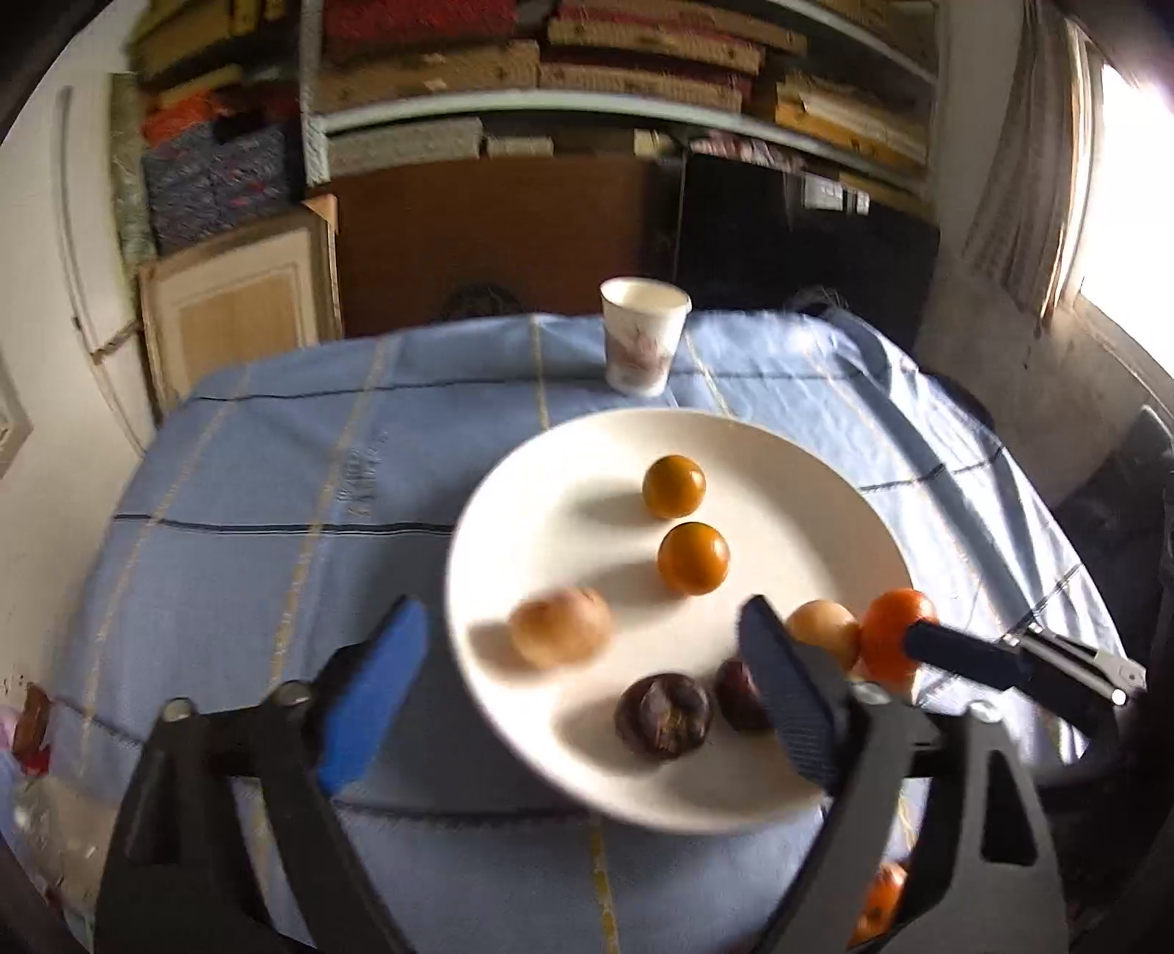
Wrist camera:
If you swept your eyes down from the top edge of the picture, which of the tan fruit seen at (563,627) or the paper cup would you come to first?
the paper cup
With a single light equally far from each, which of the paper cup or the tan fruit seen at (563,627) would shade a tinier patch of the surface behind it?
the tan fruit
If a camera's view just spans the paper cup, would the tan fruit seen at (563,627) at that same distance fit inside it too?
yes
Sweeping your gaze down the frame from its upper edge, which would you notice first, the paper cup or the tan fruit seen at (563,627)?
the paper cup
